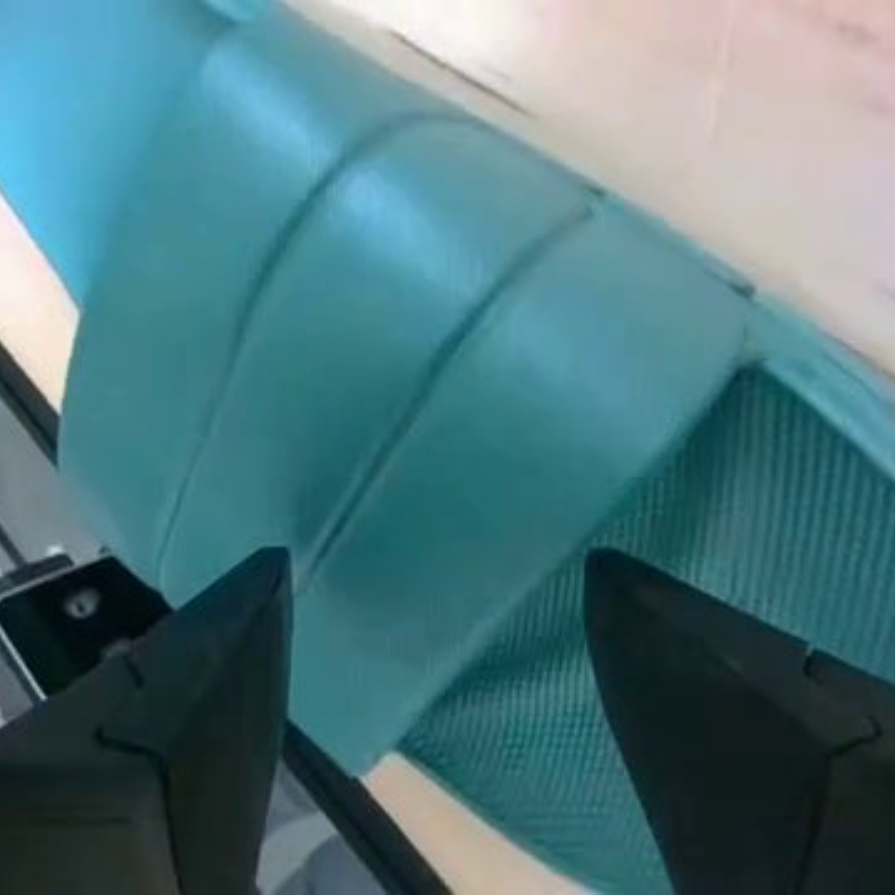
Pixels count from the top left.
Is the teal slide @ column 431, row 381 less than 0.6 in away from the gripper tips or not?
nope
